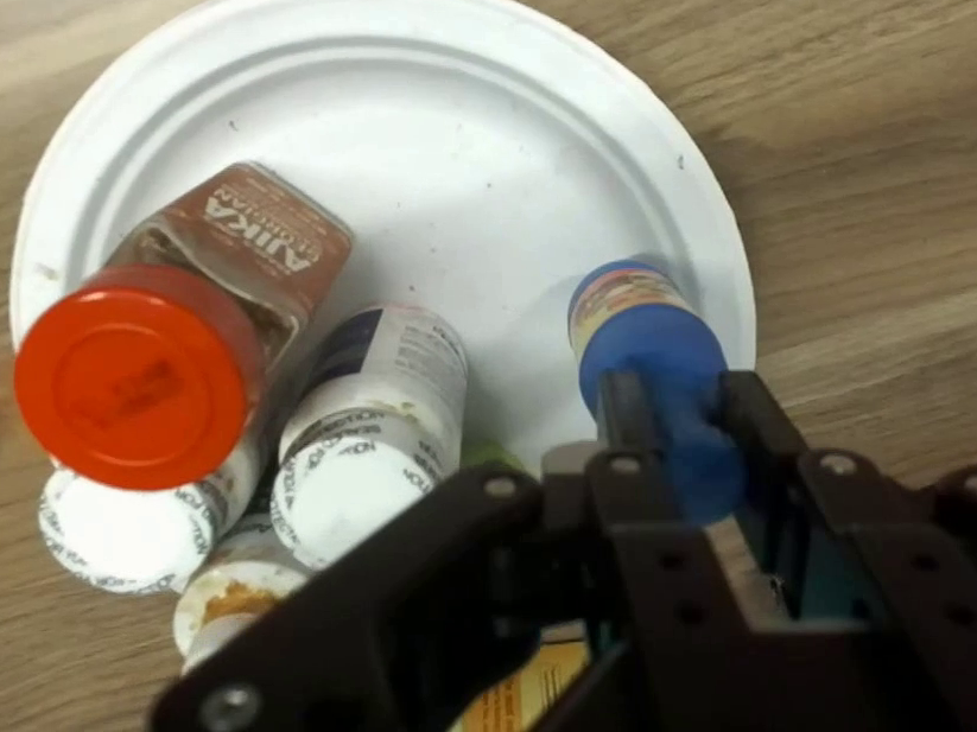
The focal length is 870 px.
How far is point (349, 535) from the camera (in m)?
0.203
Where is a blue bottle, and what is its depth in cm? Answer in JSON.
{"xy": [640, 332], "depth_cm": 18.4}
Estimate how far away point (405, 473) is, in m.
0.199
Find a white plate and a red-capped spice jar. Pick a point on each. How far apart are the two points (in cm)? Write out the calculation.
White plate: pixel (455, 122), depth ≈ 25.3 cm
Red-capped spice jar: pixel (148, 356), depth ≈ 16.2 cm
Gap across the image ≈ 8.0 cm
Depth gap = 25.3 − 16.2 = 9.1 cm
Distance = √(gap across the image² + depth gap²) = √(8.0² + 9.1²) = 12.1 cm
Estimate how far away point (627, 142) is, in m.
0.237
